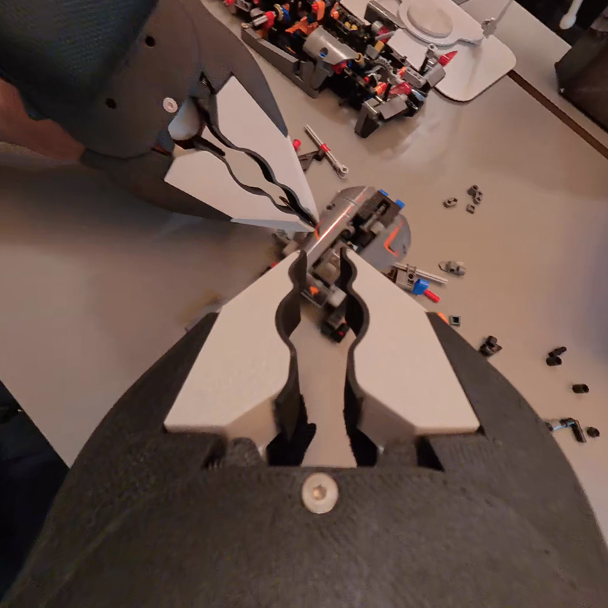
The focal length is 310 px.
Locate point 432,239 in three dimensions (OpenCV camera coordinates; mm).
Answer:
(118, -59, 265)

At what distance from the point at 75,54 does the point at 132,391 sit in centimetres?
7.4

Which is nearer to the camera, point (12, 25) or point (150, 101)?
point (12, 25)

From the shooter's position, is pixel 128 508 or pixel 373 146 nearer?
pixel 128 508

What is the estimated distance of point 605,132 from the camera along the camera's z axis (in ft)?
1.18

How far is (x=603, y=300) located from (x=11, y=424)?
49.2 centimetres

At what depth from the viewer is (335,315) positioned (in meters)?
0.21

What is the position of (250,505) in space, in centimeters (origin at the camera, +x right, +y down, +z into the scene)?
(-0.8, 3.1, 5.1)

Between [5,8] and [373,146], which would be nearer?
[5,8]

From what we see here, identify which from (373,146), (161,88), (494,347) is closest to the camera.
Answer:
(161,88)

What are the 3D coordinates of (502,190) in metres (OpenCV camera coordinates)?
(0.210, -0.120, 0.297)

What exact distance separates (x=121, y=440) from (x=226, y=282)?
0.17 metres

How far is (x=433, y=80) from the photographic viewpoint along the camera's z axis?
0.28m

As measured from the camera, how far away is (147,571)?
46mm

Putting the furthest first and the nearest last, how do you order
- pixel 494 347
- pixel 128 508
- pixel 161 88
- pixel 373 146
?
pixel 373 146, pixel 494 347, pixel 161 88, pixel 128 508

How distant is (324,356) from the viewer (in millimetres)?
220

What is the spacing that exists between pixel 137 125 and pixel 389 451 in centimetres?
16.0

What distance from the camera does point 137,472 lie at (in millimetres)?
60

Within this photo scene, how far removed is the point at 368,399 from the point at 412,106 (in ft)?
1.03

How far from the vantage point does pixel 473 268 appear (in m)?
0.26

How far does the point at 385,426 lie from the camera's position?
0.228 ft

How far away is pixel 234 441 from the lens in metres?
0.06

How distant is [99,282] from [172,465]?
0.19 meters
